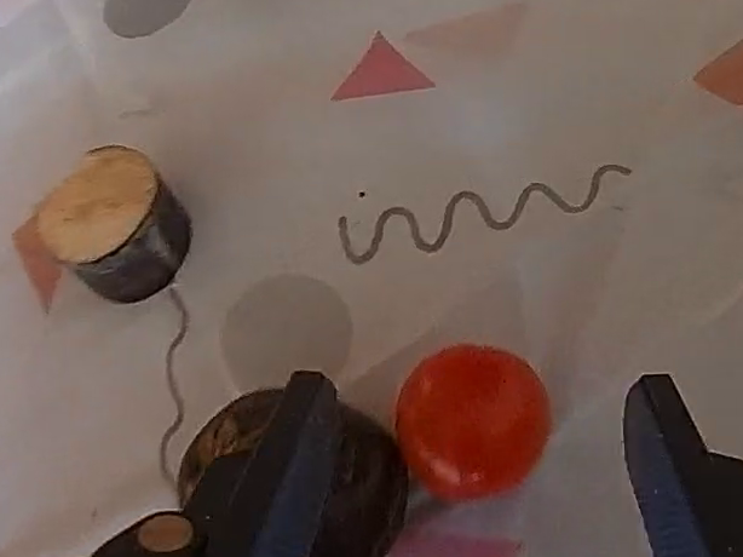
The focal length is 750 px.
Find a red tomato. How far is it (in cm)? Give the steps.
Position in the image: (473, 408)
Opposite edges: (396, 421), (549, 421)
Apparent size = 549 − 396 = 153 px
Real size ≈ 2.8 cm
Depth = focal length × real size ÷ apparent size = 750 × 2.8 ÷ 153 = 13.7 cm
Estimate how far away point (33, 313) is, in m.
0.168
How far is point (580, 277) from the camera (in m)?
0.161
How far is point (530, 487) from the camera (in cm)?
13.8
